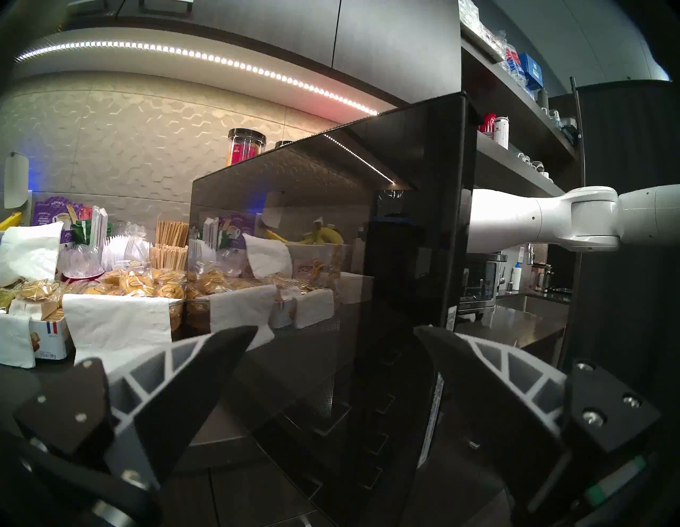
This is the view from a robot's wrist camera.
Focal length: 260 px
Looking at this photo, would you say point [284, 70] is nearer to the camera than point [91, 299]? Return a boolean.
False
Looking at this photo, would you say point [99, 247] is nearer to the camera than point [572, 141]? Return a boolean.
True
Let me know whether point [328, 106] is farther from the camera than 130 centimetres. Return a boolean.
False
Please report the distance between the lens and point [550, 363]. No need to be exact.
80 centimetres
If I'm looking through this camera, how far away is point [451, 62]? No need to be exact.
70 centimetres
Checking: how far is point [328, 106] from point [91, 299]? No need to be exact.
81 centimetres
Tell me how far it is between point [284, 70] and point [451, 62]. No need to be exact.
52 centimetres
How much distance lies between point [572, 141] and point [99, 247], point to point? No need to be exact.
247 centimetres
